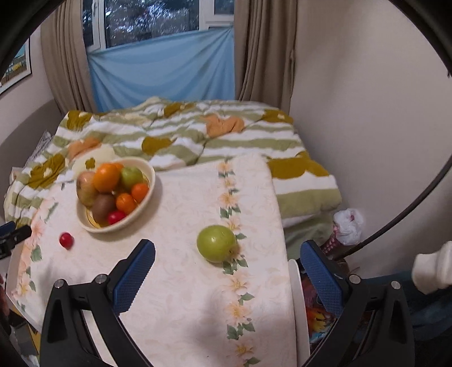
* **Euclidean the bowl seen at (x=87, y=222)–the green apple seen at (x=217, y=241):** 26.6 centimeters
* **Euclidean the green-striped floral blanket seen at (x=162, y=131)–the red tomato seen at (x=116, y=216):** 72.6 centimeters
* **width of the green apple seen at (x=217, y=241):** 5.1 centimeters
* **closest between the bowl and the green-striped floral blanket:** the bowl
